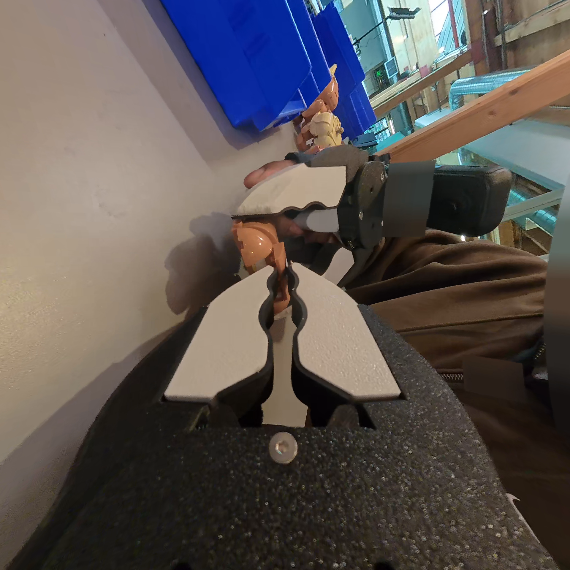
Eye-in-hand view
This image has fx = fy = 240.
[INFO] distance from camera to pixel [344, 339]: 8.0 centimetres.
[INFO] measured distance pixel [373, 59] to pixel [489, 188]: 683.8 centimetres.
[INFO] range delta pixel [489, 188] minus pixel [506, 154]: -329.0 centimetres.
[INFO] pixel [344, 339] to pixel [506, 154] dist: 498.1 centimetres.
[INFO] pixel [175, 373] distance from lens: 6.9 centimetres.
